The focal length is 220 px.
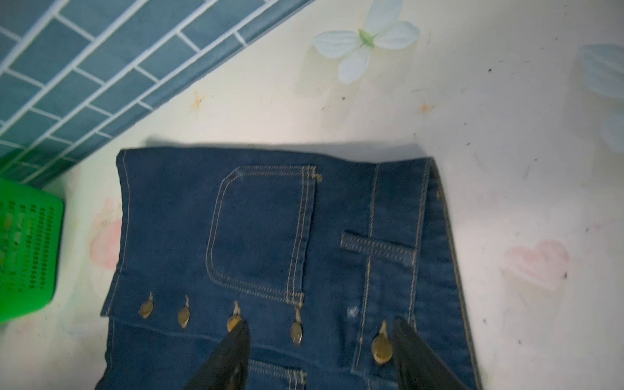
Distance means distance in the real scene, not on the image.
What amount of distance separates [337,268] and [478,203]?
131 mm

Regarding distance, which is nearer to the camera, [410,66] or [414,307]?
[414,307]

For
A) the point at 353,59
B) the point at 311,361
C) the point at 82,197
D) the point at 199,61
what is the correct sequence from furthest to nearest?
the point at 82,197 → the point at 199,61 → the point at 353,59 → the point at 311,361

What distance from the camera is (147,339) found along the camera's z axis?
0.939ft

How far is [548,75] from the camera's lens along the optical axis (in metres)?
0.180

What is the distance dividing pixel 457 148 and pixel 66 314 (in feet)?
2.080

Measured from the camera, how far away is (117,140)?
410 mm

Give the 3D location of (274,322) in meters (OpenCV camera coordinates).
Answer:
(-0.040, 0.114, 0.220)

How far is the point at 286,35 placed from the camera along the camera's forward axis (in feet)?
0.968

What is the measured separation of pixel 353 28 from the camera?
0.258 metres

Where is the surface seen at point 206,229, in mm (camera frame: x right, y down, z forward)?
(-135, 34, 274)

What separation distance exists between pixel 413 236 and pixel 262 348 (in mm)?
179

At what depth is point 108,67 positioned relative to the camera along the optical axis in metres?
0.318

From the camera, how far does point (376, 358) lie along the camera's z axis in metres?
0.180

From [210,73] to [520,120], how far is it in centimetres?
39.0

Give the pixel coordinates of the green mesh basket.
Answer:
[26,257]

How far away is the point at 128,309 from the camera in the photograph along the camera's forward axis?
30.2 centimetres

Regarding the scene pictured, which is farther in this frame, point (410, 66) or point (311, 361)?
point (410, 66)
